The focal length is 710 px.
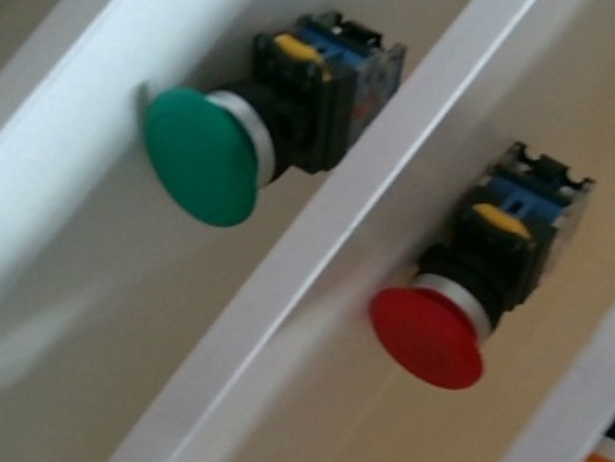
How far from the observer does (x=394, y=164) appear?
0.525 feet

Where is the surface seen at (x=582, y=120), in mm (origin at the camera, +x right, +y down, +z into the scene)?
(98, -39, 248)

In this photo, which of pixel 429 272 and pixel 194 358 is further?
pixel 429 272

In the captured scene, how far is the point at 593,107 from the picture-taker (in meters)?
0.25

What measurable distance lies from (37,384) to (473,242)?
136 mm

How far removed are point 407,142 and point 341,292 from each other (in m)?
0.04

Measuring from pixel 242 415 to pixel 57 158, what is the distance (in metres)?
0.08

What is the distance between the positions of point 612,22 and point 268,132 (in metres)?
0.11

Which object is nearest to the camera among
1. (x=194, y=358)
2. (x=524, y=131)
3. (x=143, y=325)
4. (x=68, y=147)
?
(x=194, y=358)

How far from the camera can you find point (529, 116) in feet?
0.69

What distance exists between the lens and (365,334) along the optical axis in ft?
0.71

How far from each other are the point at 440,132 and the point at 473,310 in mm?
57

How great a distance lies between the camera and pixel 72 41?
0.579 feet

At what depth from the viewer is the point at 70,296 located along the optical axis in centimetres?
21.5

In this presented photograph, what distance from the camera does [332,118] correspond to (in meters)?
0.20

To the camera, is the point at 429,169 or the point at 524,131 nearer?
the point at 429,169

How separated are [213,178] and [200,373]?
68mm

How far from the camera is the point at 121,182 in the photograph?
0.21 m

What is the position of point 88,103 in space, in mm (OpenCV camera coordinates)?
(-54, -31, 190)

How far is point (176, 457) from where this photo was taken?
6.01 inches

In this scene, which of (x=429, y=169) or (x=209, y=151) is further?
(x=209, y=151)

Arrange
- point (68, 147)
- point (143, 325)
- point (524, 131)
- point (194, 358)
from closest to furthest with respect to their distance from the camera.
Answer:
point (194, 358)
point (68, 147)
point (524, 131)
point (143, 325)

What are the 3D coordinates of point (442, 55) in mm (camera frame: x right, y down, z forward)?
(31, -40, 166)
